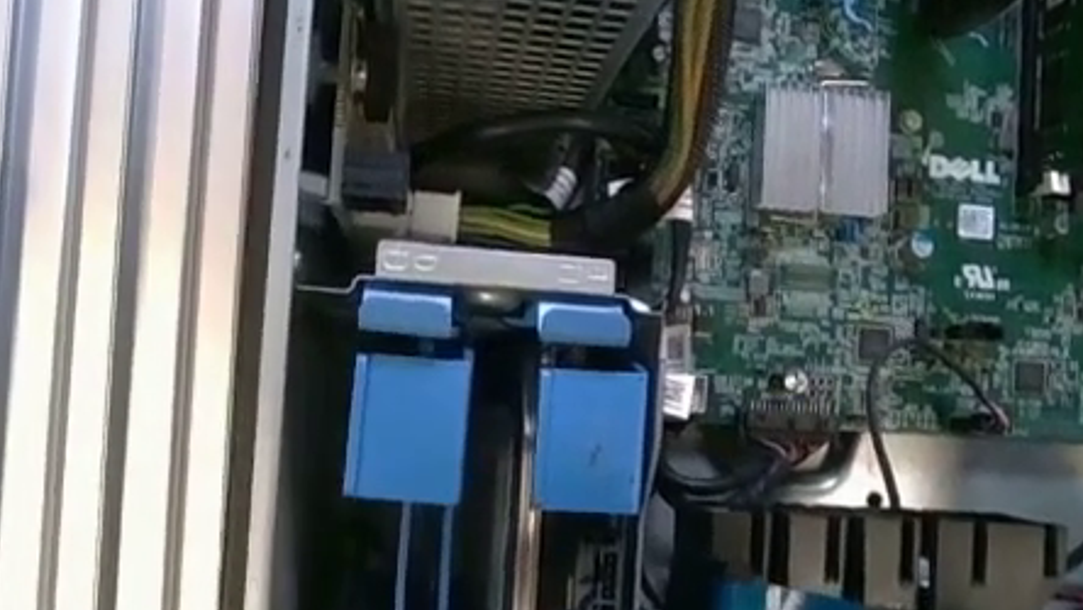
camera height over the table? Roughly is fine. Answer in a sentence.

The camera is at 0.33 metres.

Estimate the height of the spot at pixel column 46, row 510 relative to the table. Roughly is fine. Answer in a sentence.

It's 0.00 metres up.

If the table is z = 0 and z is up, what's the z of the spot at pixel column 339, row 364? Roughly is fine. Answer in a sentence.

It's 0.15 metres up.

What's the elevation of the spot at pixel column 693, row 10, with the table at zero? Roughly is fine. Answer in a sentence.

Its height is 0.10 metres.

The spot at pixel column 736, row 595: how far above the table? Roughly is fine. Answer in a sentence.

Its height is 0.09 metres.

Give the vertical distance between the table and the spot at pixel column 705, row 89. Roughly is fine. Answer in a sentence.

Its height is 0.09 metres.

